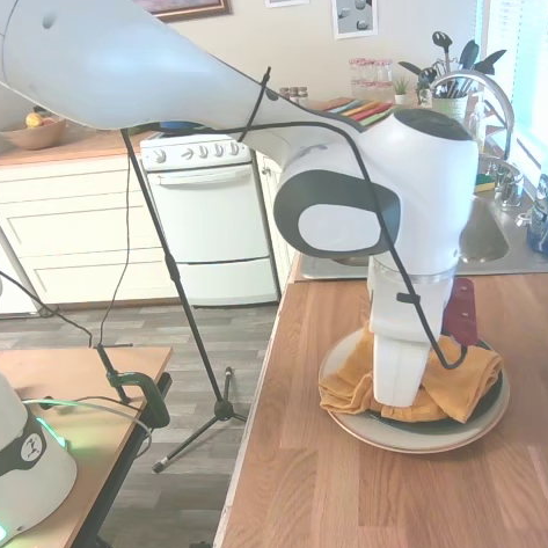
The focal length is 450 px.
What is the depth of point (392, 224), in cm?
37.2
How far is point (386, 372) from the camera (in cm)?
41.2
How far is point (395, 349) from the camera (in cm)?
40.6
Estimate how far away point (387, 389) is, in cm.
42.1
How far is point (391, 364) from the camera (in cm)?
40.8
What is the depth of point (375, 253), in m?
0.39
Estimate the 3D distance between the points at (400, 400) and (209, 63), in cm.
35.7
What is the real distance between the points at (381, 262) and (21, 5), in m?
0.33
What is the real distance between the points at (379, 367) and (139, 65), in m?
0.32
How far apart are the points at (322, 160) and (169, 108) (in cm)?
14.9
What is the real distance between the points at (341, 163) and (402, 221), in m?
0.07
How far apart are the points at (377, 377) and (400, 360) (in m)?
0.03
